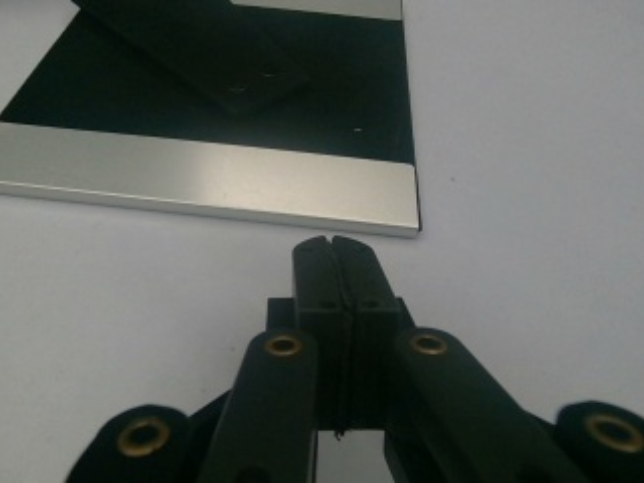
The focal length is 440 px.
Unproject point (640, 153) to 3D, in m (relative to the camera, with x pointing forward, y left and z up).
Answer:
(0.185, -0.129, 0.035)

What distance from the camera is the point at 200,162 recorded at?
152 millimetres

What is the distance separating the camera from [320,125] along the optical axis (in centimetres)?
17.0

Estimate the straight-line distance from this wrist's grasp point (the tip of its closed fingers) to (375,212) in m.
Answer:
0.043

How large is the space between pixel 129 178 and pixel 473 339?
121 millimetres

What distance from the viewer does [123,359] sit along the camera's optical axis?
0.378ft

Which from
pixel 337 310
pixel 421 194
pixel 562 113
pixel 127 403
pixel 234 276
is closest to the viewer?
pixel 337 310

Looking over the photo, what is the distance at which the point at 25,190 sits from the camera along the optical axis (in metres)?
0.140

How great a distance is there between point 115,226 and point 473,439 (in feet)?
0.412

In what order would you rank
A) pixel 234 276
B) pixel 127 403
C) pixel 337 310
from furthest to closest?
1. pixel 234 276
2. pixel 127 403
3. pixel 337 310

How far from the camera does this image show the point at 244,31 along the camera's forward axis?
19.8 cm

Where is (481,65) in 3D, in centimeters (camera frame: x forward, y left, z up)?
(21.2, -7.5, 8.3)

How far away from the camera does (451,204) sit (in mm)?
160

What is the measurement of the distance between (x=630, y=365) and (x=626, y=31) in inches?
7.77

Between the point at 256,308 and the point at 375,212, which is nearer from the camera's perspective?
the point at 256,308

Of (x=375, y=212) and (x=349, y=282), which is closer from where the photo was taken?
(x=349, y=282)

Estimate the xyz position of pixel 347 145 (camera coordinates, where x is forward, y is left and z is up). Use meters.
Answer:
(0.165, -0.009, 0.036)

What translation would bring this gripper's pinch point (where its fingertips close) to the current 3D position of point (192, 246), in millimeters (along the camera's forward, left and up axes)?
(26, 43, 5)

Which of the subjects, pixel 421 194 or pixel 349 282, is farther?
pixel 421 194

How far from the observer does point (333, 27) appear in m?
0.215

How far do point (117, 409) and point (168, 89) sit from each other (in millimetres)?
123

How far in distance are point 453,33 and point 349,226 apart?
140 mm

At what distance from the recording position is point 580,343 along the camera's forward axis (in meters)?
0.133

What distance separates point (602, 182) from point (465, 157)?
0.052 metres

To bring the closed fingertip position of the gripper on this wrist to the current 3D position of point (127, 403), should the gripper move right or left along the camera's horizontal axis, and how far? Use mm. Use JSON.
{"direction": "left", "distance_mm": 51}

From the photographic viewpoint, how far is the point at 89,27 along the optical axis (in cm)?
19.4

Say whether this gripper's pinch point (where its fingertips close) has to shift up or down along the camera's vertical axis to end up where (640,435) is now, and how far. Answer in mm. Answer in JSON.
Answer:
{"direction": "down", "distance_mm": 17}
